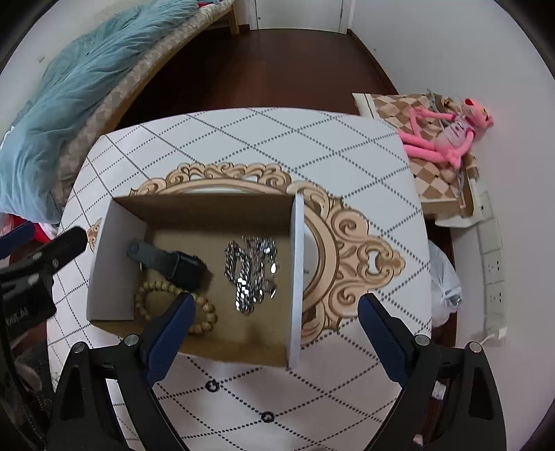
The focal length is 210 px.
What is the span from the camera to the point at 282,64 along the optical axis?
103.7cm

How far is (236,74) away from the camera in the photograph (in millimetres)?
1004

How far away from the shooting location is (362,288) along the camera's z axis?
0.20 metres

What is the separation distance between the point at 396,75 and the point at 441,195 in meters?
0.87

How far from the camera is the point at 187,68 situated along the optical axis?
42.44 inches

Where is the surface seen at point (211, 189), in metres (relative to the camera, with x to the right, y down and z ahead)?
(-0.075, -0.053, 0.235)

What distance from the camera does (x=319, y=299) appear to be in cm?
19.4

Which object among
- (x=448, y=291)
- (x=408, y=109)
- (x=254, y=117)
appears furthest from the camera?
(x=408, y=109)

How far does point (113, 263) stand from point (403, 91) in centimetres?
127.6

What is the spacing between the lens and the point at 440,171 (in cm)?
49.6

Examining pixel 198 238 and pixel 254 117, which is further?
pixel 254 117

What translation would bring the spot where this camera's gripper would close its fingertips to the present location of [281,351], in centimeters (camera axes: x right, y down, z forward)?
(0.4, 5.8, 2.7)

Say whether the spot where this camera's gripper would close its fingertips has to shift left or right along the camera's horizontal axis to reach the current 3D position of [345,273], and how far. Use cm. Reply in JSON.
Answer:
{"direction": "right", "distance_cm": 6.7}

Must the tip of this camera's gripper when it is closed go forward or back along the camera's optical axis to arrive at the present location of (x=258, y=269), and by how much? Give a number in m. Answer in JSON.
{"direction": "forward", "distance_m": 0.072}

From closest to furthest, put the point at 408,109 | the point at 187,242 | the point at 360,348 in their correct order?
the point at 360,348, the point at 187,242, the point at 408,109

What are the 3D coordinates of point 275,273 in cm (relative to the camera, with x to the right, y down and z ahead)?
(0.0, 3.6, 20.1)

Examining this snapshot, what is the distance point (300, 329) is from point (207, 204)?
4.70 inches

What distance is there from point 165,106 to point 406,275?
1.32 m

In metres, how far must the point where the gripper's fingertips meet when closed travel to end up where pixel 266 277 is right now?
0.07

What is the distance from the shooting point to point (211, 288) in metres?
0.20

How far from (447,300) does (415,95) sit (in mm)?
703

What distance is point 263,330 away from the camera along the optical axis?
0.18 meters

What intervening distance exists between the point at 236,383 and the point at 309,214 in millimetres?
188

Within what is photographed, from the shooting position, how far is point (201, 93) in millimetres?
951

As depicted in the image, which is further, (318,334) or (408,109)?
(408,109)

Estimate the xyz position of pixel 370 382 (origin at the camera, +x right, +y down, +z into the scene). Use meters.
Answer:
(0.096, 0.148, 0.163)

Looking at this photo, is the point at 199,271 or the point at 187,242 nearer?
the point at 199,271
